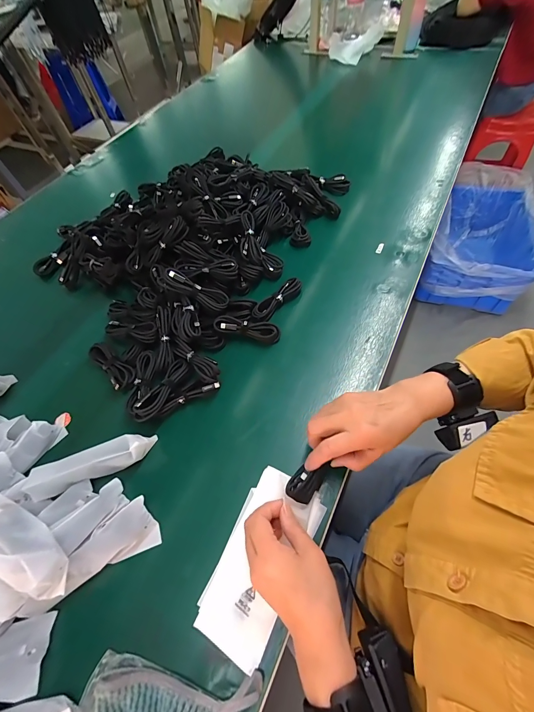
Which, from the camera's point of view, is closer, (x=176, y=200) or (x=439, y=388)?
(x=439, y=388)

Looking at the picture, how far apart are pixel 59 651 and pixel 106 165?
7.636ft

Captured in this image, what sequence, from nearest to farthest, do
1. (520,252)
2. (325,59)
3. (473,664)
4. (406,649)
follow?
(473,664) < (406,649) < (325,59) < (520,252)

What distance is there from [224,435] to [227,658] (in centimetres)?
23.1

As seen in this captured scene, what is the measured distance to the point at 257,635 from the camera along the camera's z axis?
0.303m

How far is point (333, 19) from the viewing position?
42.19 inches

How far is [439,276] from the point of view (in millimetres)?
1267

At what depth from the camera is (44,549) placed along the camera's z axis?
32.1 cm

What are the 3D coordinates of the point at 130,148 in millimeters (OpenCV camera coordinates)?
(-854, -1300, 1865)

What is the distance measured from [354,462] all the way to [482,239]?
1.814 metres

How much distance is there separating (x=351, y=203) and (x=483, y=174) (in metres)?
1.284

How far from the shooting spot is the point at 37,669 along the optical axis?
299 millimetres

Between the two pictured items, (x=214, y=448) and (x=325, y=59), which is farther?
(x=325, y=59)

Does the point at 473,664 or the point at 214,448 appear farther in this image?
the point at 214,448

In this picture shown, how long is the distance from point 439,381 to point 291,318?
0.251 metres

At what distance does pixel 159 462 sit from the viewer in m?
0.414

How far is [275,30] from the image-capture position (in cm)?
117.7

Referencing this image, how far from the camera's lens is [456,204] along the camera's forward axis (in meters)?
1.504

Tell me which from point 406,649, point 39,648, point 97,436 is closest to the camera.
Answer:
point 406,649

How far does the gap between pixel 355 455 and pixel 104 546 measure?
1.002 ft

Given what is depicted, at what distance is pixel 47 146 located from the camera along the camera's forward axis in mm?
1681

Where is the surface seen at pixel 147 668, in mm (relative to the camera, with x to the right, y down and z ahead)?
(-119, 312, 298)

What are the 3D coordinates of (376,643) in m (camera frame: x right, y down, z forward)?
(0.097, 0.255, 0.265)
